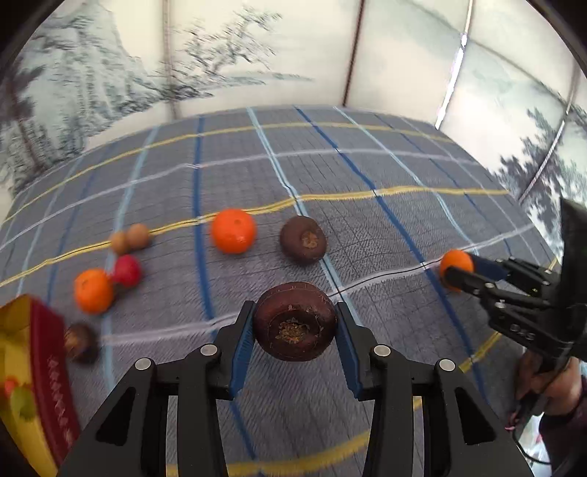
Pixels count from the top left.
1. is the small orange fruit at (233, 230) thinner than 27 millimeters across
no
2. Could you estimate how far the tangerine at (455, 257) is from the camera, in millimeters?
Close to 174 millimeters.
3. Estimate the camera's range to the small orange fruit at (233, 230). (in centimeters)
It's roughly 17.4 centimeters from the lens.
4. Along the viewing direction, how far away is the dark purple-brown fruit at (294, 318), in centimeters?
Around 9.7 centimeters.
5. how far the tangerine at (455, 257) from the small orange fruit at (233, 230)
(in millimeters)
About 202 millimeters apart.
